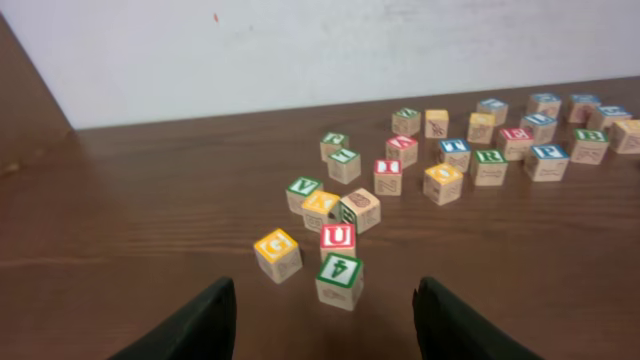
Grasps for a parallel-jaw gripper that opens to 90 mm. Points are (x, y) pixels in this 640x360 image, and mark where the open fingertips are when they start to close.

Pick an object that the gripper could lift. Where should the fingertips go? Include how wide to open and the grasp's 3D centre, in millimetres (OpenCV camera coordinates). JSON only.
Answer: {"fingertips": [[256, 279], [301, 246]], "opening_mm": 53, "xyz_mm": [-39, 76, 301]}

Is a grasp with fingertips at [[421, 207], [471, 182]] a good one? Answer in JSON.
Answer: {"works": true}

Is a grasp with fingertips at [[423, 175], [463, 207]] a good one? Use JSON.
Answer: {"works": true}

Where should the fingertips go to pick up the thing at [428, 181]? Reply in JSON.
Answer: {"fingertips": [[419, 179], [459, 207]]}

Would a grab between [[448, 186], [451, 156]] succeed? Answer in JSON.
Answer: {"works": false, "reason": "misses"}

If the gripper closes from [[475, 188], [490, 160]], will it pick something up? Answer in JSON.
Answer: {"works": true}

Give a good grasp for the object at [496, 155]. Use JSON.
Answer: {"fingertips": [[466, 182], [512, 177]]}

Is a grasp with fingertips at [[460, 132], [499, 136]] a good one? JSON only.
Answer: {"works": true}

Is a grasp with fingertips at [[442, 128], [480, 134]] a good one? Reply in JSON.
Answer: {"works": false, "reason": "finger_hits_object"}

